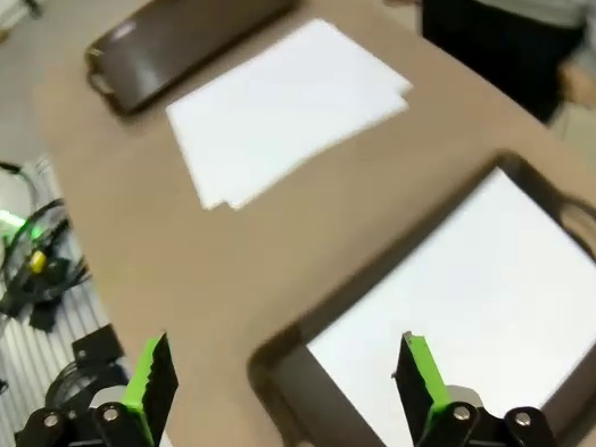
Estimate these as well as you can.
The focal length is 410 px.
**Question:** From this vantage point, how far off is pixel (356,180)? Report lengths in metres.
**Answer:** Its depth is about 0.493 metres.

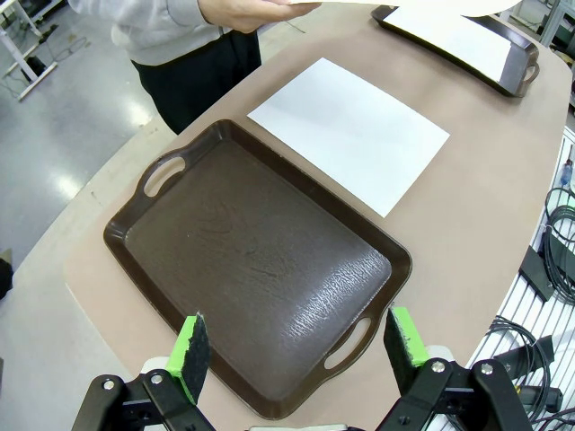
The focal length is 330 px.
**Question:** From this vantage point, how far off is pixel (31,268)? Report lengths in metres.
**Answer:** Its depth is about 1.473 metres.

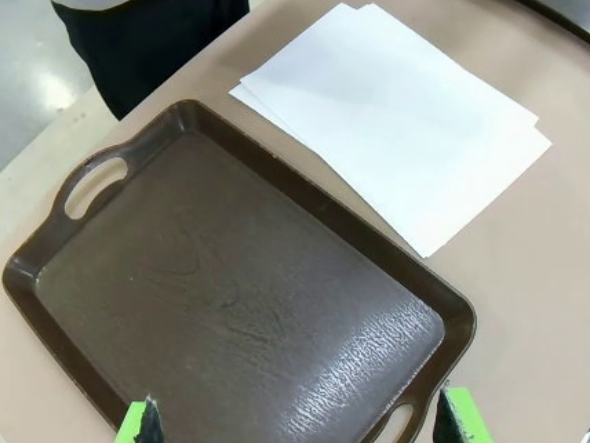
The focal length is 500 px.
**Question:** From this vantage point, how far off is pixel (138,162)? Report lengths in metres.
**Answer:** Its depth is about 0.524 metres.

